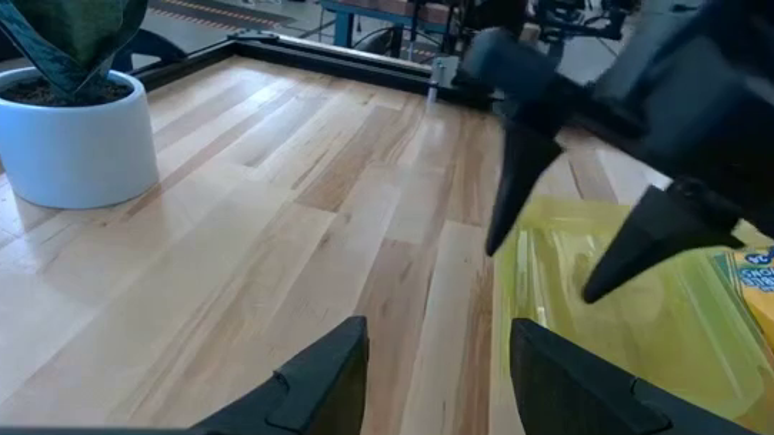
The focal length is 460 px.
### Suppose the small potted spiky plant at x=63, y=107 gets flicked horizontally so it leaves the picture as soon as possible. Does it go left or right?
left

### Which vertical rule-of-thirds line is the white pot at x=76, y=150 nearer to: right or left?
left

